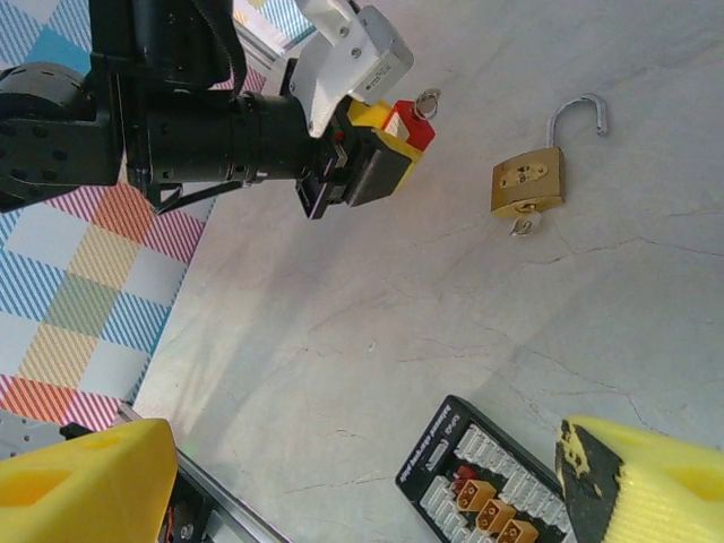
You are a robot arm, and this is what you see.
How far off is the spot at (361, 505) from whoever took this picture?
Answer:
Approximately 12.2 inches.
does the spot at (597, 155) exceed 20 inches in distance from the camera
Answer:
No.
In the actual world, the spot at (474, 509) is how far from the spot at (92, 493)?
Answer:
Approximately 8.4 inches.
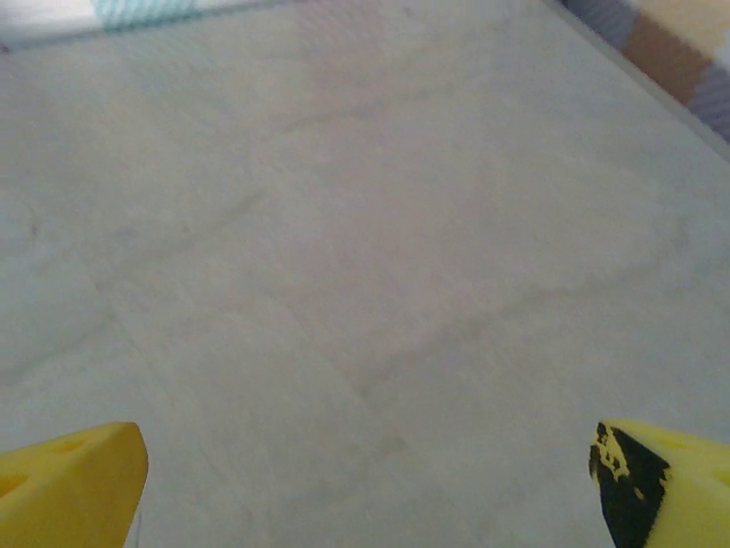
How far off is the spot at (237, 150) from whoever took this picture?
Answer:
Approximately 10.6 inches.
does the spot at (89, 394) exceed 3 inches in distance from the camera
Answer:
Yes.
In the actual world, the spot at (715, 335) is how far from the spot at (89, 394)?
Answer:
Approximately 9.8 inches.
